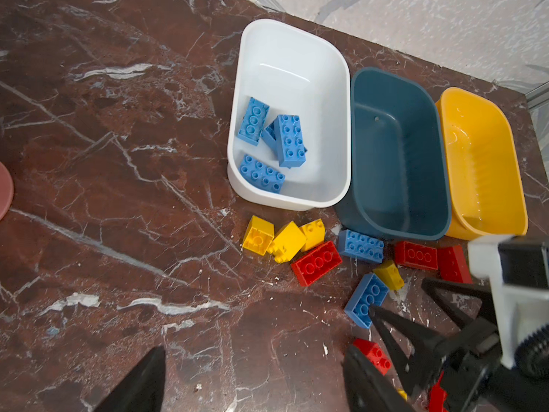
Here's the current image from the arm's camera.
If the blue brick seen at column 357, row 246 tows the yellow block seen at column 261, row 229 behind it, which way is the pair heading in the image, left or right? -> right
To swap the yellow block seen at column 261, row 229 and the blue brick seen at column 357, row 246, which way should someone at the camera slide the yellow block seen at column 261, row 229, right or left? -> right
